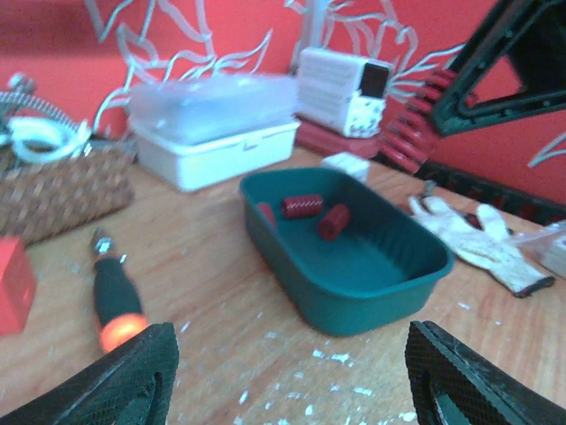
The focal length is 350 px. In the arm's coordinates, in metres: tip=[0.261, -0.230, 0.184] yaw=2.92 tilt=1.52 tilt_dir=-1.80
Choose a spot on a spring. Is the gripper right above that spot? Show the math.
Spring: at (416, 133)
Where the gripper would land: below the picture
Error right in the picture ≈ 0.061 m
Error up in the picture ≈ 0.110 m
Picture right, in the arm's axes = (cos(yaw), sin(yaw)) = (cos(2.92), sin(2.92)) = (-0.976, 0.220)
Picture up, in the arm's axes = (-sin(yaw), cos(yaw)) = (-0.220, -0.976)
Move = error right × picture right + error up × picture up = 0.061 × (-0.976, 0.220) + 0.110 × (-0.220, -0.976) = (-0.084, -0.094) m
Goal = tip + move = (0.261, -0.230) + (-0.084, -0.094) = (0.177, -0.324) m
Length of the move = √((-0.084)² + (-0.094)²) = 0.126 m
Lined up (within 0.02 m)? 0.126 ≥ 0.02, so no
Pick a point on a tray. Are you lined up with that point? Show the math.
Tray: at (371, 301)
Where the gripper would land: below the picture
Error right in the picture ≈ 0.077 m
Error up in the picture ≈ 0.145 m
Picture right, in the arm's axes = (cos(yaw), sin(yaw)) = (cos(2.92), sin(2.92)) = (-0.976, 0.220)
Picture up, in the arm's axes = (-sin(yaw), cos(yaw)) = (-0.220, -0.976)
Move = error right × picture right + error up × picture up = 0.077 × (-0.976, 0.220) + 0.145 × (-0.220, -0.976) = (-0.107, -0.125) m
Goal = tip + move = (0.261, -0.230) + (-0.107, -0.125) = (0.154, -0.355) m
Length of the move = √((-0.107)² + (-0.125)²) = 0.165 m
Lined up (within 0.02 m)? 0.165 ≥ 0.02, so no
